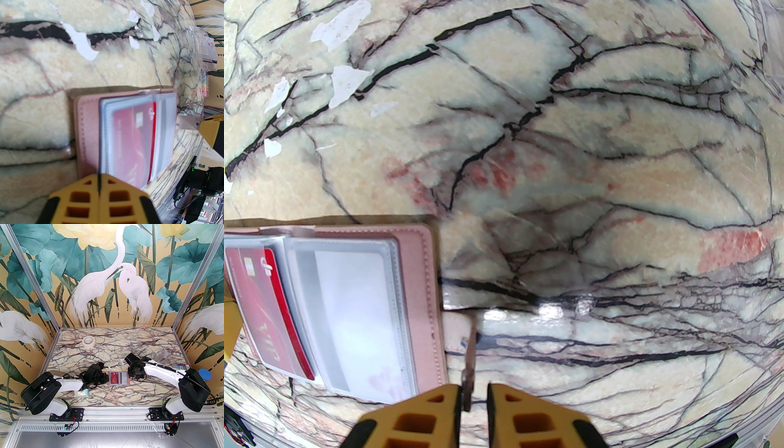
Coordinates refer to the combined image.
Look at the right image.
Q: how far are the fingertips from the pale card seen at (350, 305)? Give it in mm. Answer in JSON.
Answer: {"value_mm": 70}
